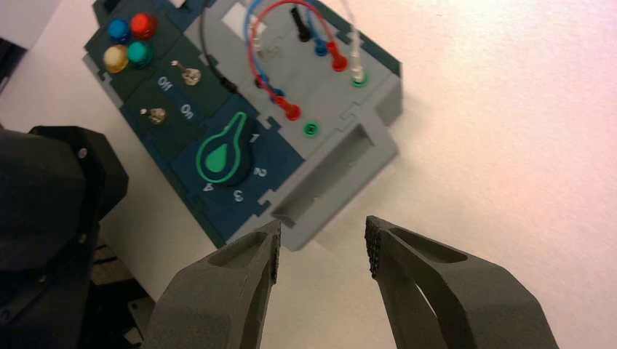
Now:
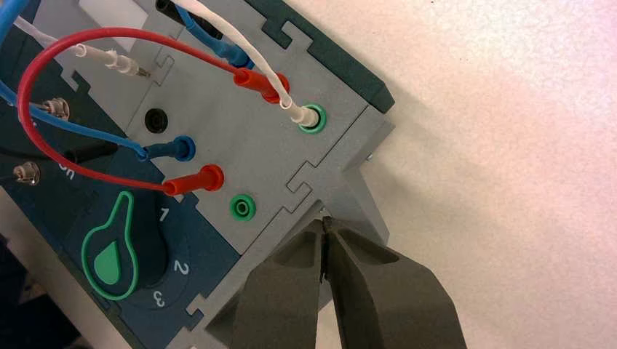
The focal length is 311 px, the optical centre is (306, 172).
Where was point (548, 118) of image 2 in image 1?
[533, 79]
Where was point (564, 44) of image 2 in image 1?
[534, 38]
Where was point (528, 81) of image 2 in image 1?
[517, 59]
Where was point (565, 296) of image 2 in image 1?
[572, 193]
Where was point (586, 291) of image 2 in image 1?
[584, 187]
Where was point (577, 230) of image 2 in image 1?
[568, 146]
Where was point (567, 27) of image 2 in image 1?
[533, 29]
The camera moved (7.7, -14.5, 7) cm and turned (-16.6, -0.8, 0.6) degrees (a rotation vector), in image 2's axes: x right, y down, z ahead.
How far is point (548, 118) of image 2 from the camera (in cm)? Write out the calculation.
Match in image 1: (533, 79)
Lens distortion: small
With the camera's turn undone = (533, 79) rotated by (16.6, 0.8, -0.6) degrees = (572, -37)
Parallax in y = -37 - 118 = -155 px
Pixels from centre = -37 - 172 = -209 px
Depth = (focal length * move down - pixels from centre * move ahead) / parallax = (311 * (-14.5) - (-209) * 7) / (-155) = (-4509.5 - (-1463)) / (-155) = -3046.5 / (-155) = 19.7 cm
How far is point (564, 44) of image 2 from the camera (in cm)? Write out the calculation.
Match in image 1: (534, 38)
Lens distortion: small
With the camera's turn undone = (534, 38) rotated by (16.6, 0.8, -0.6) degrees = (585, -94)
Parallax in y = -94 - 44 = -138 px
Pixels from centre = -94 - 172 = -266 px
Depth = (focal length * move down - pixels from centre * move ahead) / parallax = (311 * (-14.5) - (-266) * 7) / (-138) = (-4509.5 - (-1862)) / (-138) = -2647.5 / (-138) = 19.2 cm
